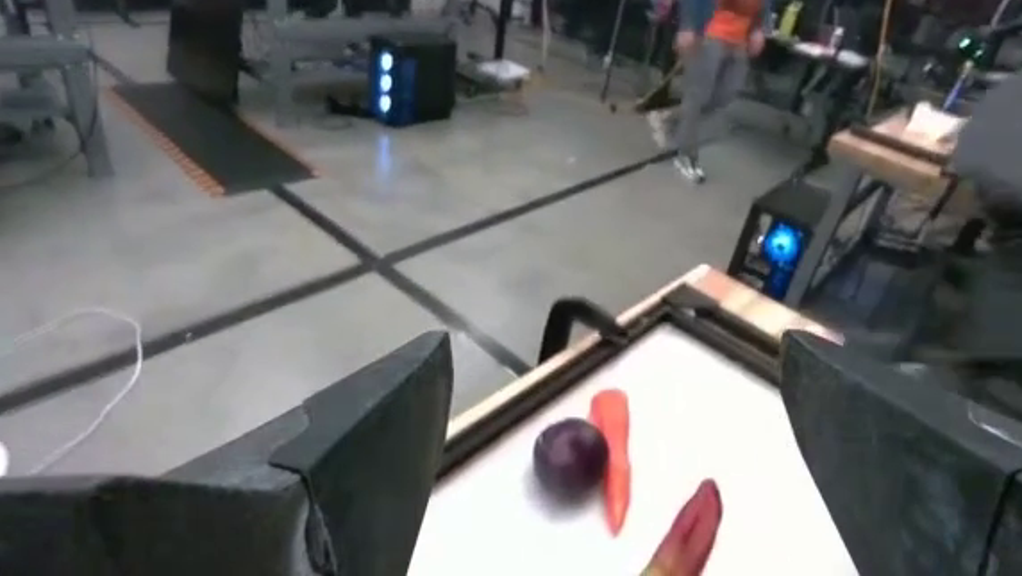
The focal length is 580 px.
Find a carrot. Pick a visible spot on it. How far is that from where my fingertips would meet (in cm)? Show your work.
Where the fingertips would meet: pixel (616, 361), depth ≈ 11.0 cm
Carrot: pixel (611, 403), depth ≈ 58.1 cm
Ahead = object depth - fingertip depth = 58.1 - 11.0 = 47.1 cm
Right of the fingertips ≈ 3.9 cm
Down from the fingertips ≈ 12.4 cm
Straight-line distance = √(ahead² + right² + down²) = √(47.1² + 3.9² + 12.4²) = 48.9 cm
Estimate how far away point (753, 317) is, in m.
0.820
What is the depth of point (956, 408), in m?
0.072
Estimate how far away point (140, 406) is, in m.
1.521
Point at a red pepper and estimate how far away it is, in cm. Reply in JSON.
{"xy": [690, 539], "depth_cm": 46.6}
